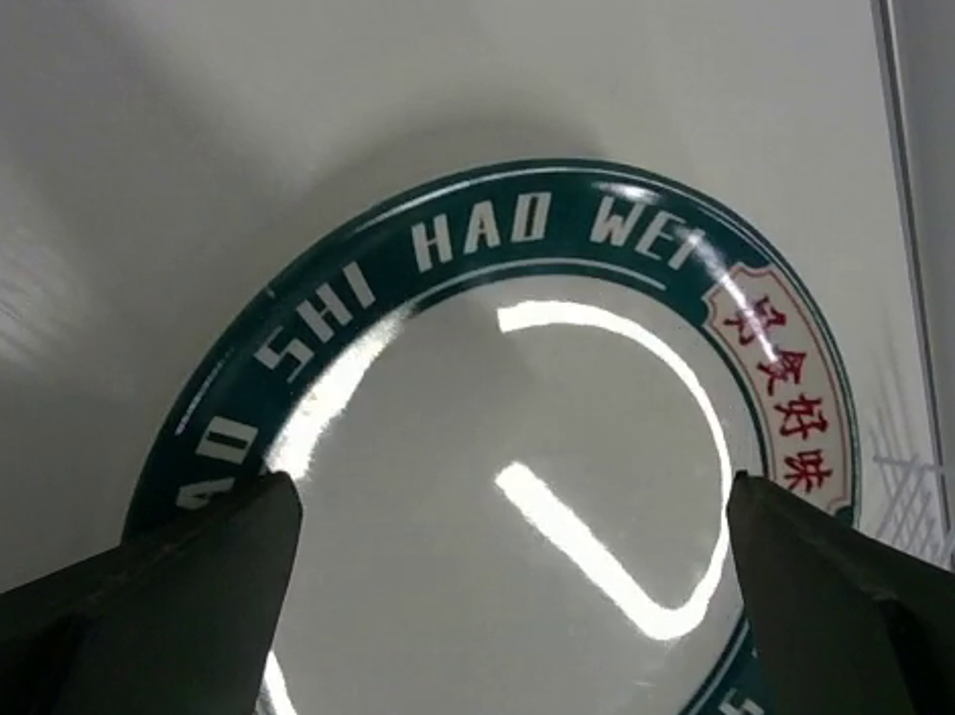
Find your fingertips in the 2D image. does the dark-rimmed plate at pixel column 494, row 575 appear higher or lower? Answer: lower
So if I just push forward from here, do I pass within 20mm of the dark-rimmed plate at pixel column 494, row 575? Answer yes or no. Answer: no
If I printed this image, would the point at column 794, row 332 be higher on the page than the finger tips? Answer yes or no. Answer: yes
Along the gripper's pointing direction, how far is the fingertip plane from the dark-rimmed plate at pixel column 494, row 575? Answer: 0.012m
